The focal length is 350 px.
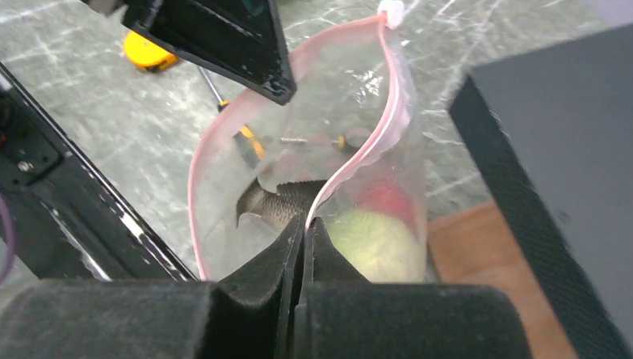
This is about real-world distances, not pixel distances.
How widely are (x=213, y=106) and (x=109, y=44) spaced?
0.162 m

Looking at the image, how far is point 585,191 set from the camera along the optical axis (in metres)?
0.180

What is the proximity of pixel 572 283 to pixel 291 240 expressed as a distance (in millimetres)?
156

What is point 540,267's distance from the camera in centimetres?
19.6

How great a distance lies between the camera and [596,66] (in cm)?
21.0

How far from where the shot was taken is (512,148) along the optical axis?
0.629ft

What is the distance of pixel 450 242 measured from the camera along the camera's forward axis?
44.6cm

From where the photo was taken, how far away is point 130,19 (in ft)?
0.470

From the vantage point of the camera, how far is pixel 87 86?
45.0 centimetres

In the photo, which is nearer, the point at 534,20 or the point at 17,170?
the point at 17,170

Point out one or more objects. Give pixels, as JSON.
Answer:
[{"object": "strip", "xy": [375, 140]}]

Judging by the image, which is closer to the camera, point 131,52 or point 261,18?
point 261,18

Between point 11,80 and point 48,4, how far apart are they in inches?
4.49

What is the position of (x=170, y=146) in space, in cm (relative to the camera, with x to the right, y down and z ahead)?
(-18.6, -4.2, 44.7)

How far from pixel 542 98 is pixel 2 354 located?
243 millimetres

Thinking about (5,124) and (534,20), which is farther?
(534,20)

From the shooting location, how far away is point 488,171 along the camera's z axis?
22.0cm

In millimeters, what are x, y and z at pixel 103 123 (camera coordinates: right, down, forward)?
(-270, -71, 444)
